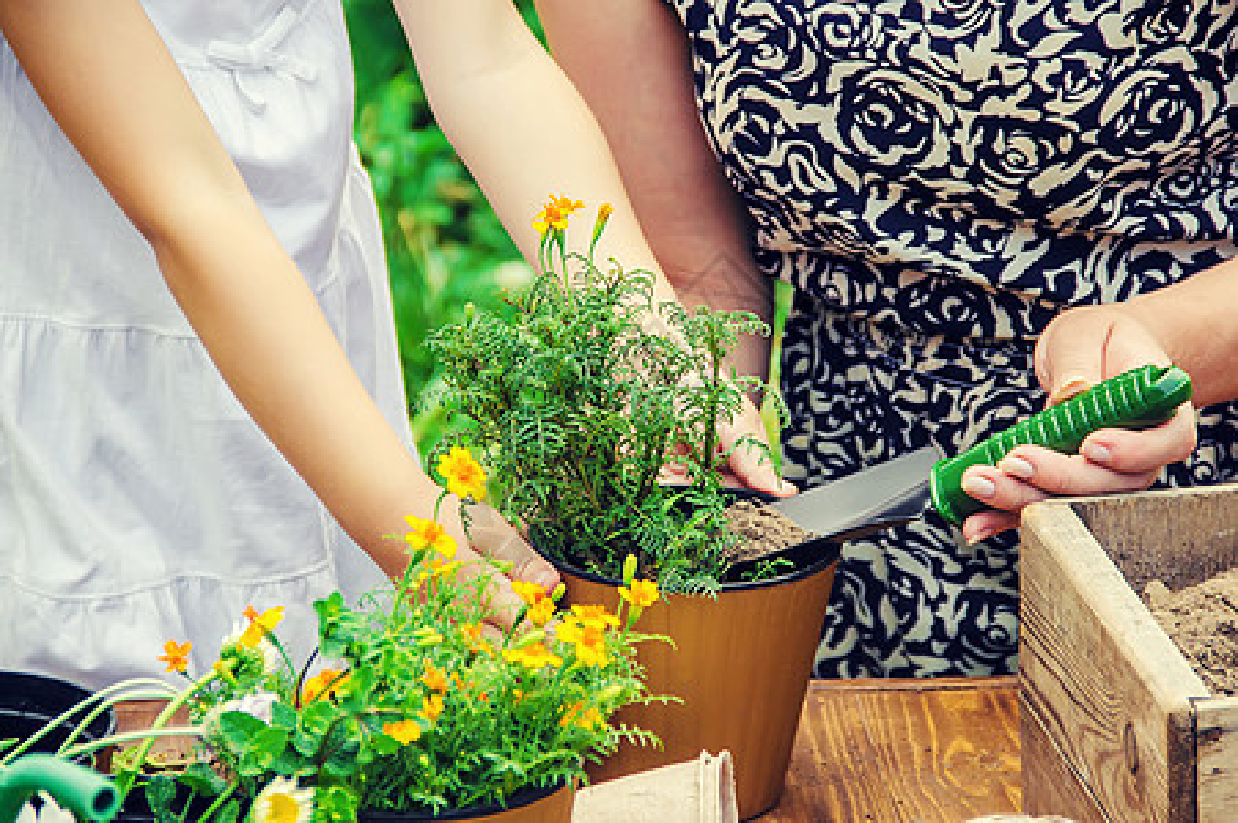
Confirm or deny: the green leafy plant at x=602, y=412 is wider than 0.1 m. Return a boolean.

true

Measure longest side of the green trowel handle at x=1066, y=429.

0.145 m

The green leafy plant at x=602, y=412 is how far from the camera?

1.100 m

